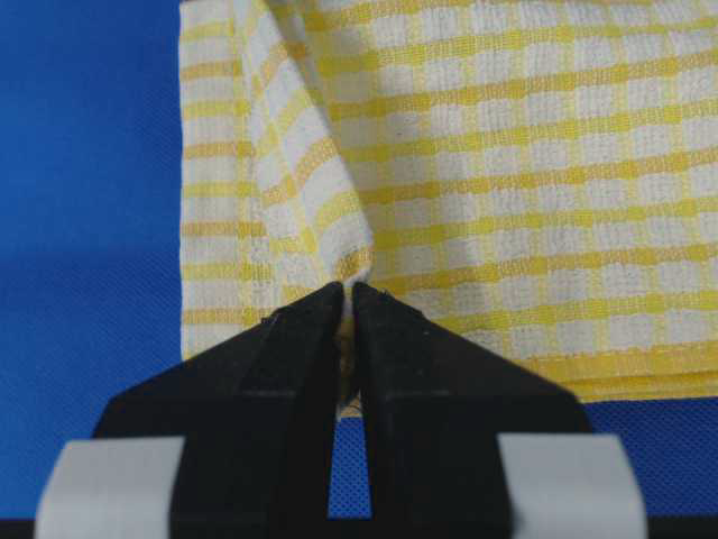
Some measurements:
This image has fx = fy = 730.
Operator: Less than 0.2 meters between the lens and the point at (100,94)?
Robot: No.
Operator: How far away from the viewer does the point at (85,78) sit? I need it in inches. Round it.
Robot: That's 10 inches.
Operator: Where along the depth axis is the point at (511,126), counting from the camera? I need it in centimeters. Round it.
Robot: Looks like 20 centimeters.
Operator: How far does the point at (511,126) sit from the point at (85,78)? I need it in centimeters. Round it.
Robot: They're about 14 centimeters apart.
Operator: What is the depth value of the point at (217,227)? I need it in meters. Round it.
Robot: Approximately 0.21 meters.
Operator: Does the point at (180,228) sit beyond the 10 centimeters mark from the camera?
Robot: Yes.
